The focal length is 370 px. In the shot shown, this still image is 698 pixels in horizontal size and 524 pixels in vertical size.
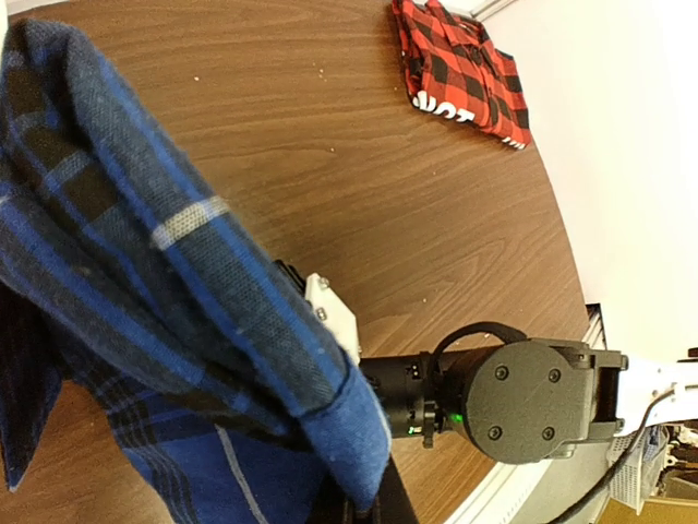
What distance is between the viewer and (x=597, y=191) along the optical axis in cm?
62.7

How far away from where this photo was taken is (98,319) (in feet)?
0.201

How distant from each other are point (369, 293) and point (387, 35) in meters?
0.363

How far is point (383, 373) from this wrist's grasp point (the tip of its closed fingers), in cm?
12.7

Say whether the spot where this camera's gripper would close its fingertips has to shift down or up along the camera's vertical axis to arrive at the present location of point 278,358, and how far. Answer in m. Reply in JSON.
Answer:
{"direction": "up", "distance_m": 0.038}

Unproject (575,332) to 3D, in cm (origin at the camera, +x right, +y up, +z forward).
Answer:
(43.3, -11.8, 63.9)

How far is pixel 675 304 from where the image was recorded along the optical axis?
56.2 cm

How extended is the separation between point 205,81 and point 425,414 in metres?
0.331

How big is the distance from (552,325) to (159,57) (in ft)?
2.227

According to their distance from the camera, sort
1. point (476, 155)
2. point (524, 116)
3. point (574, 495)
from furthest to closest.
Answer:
point (574, 495) > point (524, 116) > point (476, 155)

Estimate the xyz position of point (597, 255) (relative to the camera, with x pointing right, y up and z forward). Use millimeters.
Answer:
(515, 37, 676)

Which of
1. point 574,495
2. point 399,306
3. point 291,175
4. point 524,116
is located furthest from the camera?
point 574,495

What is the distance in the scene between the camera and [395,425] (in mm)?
206

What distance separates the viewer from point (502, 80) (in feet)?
1.774

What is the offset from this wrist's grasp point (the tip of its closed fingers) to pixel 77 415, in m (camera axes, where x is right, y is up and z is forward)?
(-0.207, -0.052, 0.109)

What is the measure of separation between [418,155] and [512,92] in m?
0.286

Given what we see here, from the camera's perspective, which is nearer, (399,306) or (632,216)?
(399,306)

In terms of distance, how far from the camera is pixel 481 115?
0.473 m

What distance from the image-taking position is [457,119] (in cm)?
47.1

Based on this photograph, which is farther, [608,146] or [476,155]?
[608,146]

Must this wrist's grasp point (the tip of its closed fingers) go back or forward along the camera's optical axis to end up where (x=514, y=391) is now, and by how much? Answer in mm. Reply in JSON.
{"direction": "forward", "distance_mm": 50}

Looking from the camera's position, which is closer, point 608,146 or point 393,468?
point 393,468

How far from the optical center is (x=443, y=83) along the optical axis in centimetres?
43.3

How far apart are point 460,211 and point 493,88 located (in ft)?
0.736

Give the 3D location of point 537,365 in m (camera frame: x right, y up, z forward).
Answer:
(0.078, -0.040, 0.144)

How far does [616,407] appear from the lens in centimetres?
19.6

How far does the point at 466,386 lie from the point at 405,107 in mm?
388
